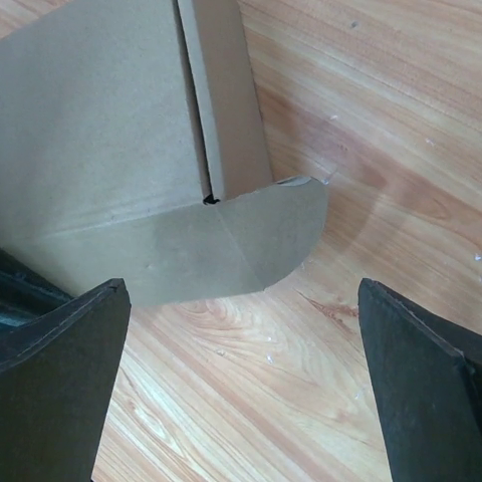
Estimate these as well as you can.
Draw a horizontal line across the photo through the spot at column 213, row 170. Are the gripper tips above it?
No

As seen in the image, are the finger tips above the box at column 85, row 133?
No

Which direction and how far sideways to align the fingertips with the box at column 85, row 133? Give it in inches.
Left: 2.3 inches

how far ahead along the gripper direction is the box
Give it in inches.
Roughly 2.4 inches

